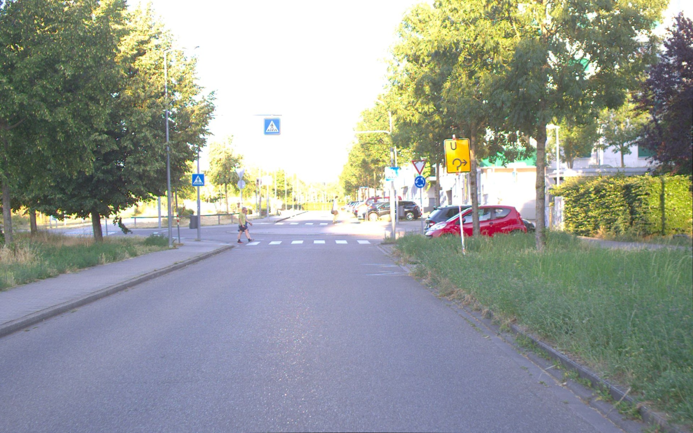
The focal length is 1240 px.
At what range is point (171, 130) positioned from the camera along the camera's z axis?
4448 cm

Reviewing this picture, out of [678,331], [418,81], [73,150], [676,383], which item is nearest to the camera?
[676,383]

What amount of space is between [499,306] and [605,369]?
558 cm

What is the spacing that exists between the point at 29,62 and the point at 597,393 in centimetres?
1950

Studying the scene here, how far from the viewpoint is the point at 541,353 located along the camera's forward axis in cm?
1245

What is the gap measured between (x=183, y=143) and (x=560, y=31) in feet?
68.3

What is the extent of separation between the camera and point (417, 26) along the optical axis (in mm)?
38407

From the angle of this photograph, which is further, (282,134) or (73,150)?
(282,134)

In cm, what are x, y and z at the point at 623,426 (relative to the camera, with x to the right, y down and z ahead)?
(194, 148, 857)

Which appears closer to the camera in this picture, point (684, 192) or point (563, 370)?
point (563, 370)

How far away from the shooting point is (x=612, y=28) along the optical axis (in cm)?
2375

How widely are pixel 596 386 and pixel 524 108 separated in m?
16.8

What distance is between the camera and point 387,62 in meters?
38.2

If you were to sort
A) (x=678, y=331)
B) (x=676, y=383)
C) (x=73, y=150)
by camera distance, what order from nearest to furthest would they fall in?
(x=676, y=383), (x=678, y=331), (x=73, y=150)

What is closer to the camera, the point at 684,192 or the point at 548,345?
the point at 548,345

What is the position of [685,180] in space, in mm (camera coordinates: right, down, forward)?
(10451, -958, 37853)

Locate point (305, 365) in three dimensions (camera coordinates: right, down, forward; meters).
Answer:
(-0.38, 1.46, 11.91)

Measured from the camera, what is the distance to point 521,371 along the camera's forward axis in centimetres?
1169

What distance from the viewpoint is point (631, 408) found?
8.81 metres

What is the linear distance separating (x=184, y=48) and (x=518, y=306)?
110ft

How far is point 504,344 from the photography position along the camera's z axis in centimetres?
1389

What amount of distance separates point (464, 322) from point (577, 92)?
1029 cm

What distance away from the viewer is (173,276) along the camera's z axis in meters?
28.6
